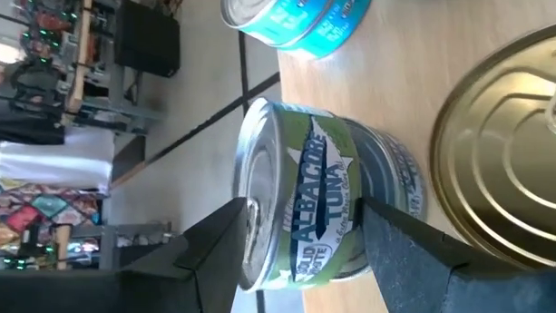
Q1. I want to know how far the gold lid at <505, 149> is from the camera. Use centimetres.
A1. 12.1 centimetres, roughly.

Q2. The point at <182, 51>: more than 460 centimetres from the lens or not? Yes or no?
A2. no

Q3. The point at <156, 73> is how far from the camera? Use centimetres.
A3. It's 304.9 centimetres away.

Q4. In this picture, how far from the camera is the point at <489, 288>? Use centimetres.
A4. That's 4.9 centimetres.

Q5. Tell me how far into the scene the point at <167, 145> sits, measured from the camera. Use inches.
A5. Depth: 118.1 inches.

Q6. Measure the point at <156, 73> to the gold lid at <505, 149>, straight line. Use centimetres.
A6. It comes to 333.7 centimetres.

